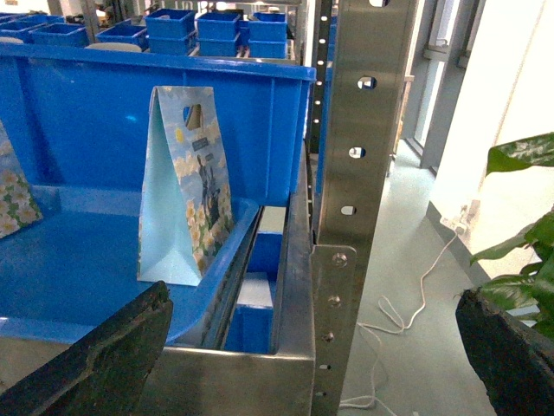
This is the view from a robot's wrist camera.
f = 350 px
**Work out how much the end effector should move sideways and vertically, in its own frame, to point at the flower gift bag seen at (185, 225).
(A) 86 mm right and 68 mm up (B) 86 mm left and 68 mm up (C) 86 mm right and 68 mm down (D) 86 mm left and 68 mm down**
D

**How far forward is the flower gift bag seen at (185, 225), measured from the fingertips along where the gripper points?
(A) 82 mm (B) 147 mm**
B

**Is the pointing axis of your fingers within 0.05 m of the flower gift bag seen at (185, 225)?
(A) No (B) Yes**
A

